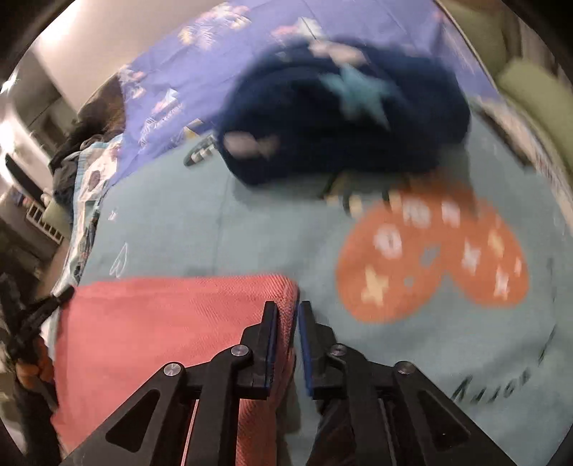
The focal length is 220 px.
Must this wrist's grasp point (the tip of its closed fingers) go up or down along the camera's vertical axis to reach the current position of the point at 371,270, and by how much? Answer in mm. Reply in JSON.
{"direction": "up", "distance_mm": 26}

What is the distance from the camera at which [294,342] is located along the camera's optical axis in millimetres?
115

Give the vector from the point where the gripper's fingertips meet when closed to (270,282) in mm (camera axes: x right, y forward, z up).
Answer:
(-12, 1, 18)

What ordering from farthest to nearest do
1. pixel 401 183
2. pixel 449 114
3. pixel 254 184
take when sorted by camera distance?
pixel 254 184, pixel 401 183, pixel 449 114

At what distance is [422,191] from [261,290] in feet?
0.443

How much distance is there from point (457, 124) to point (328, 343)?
6.09 inches

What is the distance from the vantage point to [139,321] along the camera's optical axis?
15.0cm

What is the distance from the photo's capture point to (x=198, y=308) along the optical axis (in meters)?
0.138

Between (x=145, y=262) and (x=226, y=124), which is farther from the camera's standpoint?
(x=145, y=262)

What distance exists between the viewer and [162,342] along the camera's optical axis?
0.428 ft

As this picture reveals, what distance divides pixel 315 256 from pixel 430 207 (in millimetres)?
91

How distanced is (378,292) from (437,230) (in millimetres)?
61

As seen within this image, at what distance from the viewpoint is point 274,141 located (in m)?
0.151

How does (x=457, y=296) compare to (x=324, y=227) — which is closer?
(x=457, y=296)

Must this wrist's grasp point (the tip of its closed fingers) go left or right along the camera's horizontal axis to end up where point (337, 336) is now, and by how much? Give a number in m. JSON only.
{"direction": "right", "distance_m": 0.025}

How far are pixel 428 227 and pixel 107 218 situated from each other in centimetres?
47.6

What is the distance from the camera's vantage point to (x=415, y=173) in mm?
144

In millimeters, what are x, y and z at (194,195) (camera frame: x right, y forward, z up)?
(-104, 223, 63)

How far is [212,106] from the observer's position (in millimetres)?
479

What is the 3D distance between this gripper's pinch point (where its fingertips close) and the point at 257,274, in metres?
0.035

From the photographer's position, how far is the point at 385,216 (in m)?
0.137

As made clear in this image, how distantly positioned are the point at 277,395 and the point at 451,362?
3.75 inches

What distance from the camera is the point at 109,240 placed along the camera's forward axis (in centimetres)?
26.5

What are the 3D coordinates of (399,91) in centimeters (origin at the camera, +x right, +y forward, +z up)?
(7.3, 10.3, 10.5)

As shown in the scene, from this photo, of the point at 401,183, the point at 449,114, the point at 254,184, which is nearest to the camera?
the point at 449,114

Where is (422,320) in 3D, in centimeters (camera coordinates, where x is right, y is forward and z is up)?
(7.3, 10.1, -3.7)
